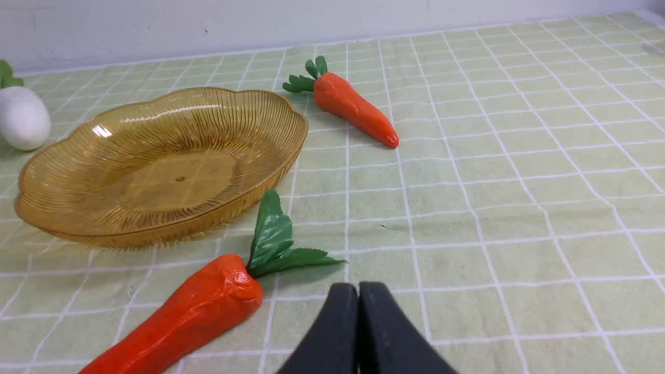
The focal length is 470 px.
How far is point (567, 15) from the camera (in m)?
0.707
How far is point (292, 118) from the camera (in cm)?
45.6
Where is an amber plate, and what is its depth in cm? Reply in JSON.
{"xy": [169, 164], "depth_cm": 46.9}
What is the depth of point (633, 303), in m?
0.277
